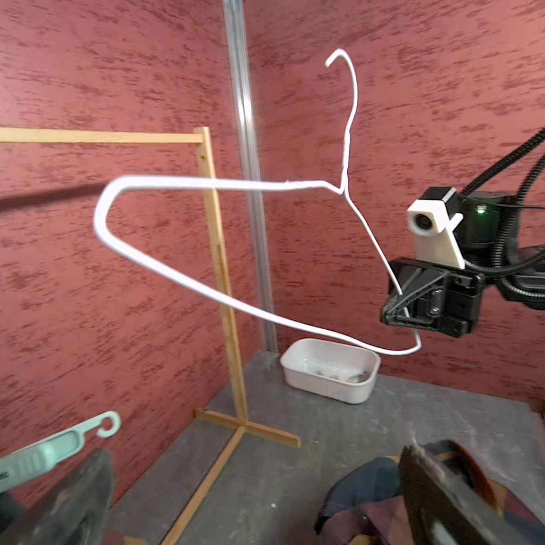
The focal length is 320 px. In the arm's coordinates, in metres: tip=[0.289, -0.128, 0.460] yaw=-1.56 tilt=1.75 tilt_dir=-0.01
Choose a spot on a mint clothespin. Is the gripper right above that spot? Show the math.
Mint clothespin: at (36, 459)
Spot straight below the gripper: below the image
Gap right in the image ≈ -0.109 m
Gap up in the image ≈ 0.045 m
Image right, in the arm's axes = (cos(yaw), sin(yaw)) = (cos(-1.56), sin(-1.56)) = (0.011, -1.000)
Image up, in the arm's axes = (-sin(yaw), cos(yaw)) = (1.000, 0.011)
Move = gap right · image right + gap up · image up = -0.109 · (0.011, -1.000) + 0.045 · (1.000, 0.011) = (0.044, 0.109) m
New position = tip + move = (0.289, -0.128) + (0.044, 0.109) = (0.333, -0.019) m
Length of the move = √(0.044² + 0.109²) = 0.118 m
Lined up (within 0.02 m)? 0.118 ≥ 0.02, so no
